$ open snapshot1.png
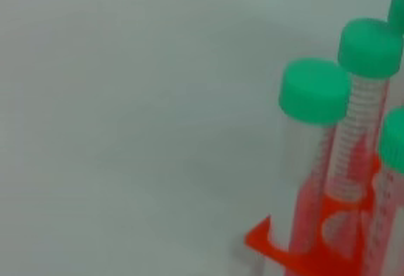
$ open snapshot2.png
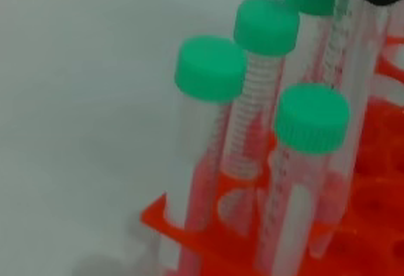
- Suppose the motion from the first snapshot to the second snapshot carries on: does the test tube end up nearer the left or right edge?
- left
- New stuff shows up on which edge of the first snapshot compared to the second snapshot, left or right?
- left
